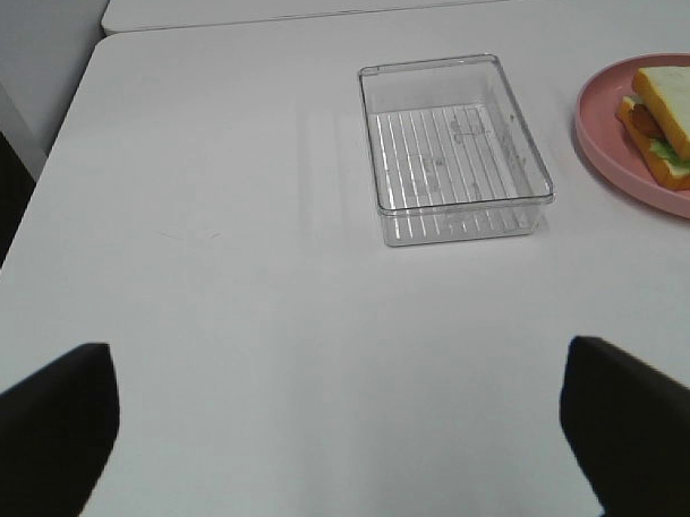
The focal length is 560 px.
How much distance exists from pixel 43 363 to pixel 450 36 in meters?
0.525

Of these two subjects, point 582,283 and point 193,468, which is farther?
point 582,283

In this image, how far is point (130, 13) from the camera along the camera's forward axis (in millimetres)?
705

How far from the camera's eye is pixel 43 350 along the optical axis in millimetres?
413

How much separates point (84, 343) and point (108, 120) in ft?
0.872

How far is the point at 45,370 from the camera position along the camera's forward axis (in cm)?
10.3

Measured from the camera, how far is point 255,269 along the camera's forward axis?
0.448 metres

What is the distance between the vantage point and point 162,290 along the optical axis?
1.444ft

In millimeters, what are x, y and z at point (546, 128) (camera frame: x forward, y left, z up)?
(532, -192, 124)

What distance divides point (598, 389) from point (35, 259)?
1.542 feet

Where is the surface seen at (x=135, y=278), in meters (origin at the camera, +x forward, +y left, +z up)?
(0.448, 0.168, -0.016)

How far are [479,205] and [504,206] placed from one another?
19 mm

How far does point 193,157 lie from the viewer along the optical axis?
53.2 centimetres

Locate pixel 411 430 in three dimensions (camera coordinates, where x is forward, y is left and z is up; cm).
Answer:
(36.3, -4.2, -10.9)

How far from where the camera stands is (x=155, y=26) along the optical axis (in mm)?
684

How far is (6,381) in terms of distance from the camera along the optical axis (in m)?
0.399

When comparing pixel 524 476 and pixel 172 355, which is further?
pixel 172 355

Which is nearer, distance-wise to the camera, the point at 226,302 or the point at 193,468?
the point at 193,468

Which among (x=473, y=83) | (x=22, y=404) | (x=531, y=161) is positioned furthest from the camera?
(x=473, y=83)

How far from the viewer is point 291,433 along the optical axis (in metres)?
0.366

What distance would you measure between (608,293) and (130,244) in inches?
14.95

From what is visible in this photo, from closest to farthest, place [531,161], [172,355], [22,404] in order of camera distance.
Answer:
[22,404] < [172,355] < [531,161]

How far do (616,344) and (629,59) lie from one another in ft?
0.989
